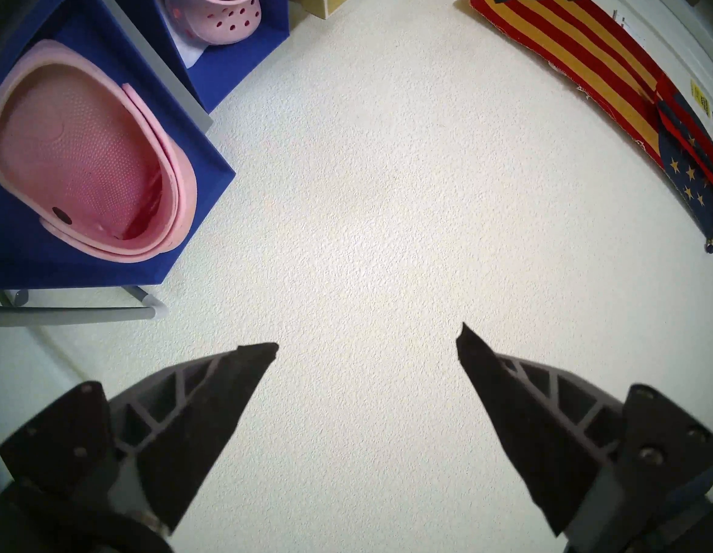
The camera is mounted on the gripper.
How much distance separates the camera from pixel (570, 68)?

17.6 inches

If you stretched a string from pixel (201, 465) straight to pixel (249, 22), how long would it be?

17.8 inches

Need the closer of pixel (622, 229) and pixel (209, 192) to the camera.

pixel (209, 192)

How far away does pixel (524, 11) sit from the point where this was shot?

18.1 inches

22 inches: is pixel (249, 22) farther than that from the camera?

no

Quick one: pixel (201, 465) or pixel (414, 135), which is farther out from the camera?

pixel (414, 135)

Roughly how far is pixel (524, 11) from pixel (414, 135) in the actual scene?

16.0 inches

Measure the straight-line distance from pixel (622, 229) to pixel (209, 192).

25.0 inches

